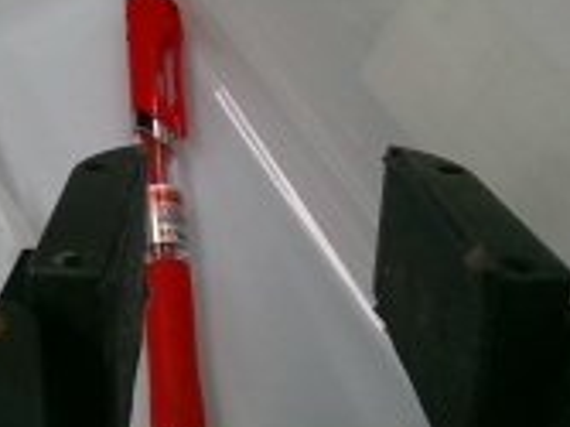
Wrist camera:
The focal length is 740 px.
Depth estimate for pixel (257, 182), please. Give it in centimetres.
18.9 cm
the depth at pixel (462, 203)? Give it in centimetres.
8.7 cm
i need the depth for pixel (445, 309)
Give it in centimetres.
8.5 cm
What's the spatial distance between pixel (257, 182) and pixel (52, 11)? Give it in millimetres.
89 mm
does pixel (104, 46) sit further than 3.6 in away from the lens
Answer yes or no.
Yes
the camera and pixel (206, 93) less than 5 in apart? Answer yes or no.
No
